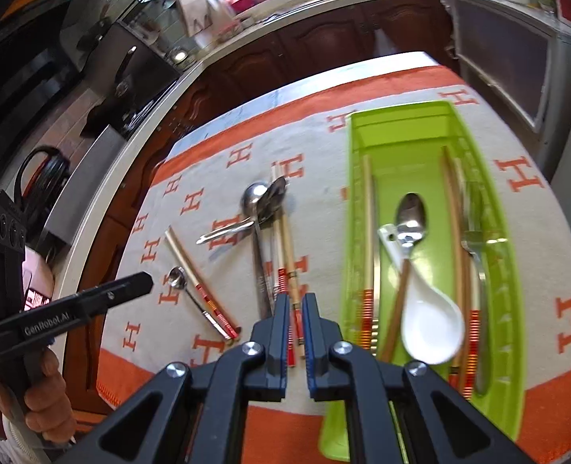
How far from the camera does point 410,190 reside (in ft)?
0.677

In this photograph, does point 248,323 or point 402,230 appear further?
point 248,323

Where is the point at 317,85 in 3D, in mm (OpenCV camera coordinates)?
(60, -284, 407)

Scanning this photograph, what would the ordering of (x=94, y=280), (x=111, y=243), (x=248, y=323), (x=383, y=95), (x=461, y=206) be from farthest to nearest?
(x=111, y=243)
(x=94, y=280)
(x=383, y=95)
(x=248, y=323)
(x=461, y=206)

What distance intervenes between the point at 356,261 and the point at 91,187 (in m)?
0.646

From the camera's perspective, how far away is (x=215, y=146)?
44.6 centimetres

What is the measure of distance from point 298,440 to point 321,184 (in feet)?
0.825

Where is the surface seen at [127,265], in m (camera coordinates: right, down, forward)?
(-0.305, 0.063, 0.396)

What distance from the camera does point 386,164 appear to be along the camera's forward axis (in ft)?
0.767

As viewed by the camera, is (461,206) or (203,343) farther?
(203,343)

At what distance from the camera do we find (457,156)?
0.633ft

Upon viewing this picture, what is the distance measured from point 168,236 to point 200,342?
19.5cm

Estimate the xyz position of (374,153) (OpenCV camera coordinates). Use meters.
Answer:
(0.098, -0.087, 0.248)

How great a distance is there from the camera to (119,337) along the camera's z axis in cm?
30.8

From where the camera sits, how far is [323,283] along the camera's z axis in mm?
205

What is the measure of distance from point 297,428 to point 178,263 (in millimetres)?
258

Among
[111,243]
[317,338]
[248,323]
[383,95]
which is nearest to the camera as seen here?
[317,338]

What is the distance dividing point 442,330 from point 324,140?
10.23 inches

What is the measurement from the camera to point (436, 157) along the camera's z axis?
209 millimetres

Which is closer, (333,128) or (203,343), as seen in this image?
(203,343)

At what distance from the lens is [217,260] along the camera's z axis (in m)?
0.281

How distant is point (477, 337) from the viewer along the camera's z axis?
0.384 ft

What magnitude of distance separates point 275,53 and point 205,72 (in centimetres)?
31.9
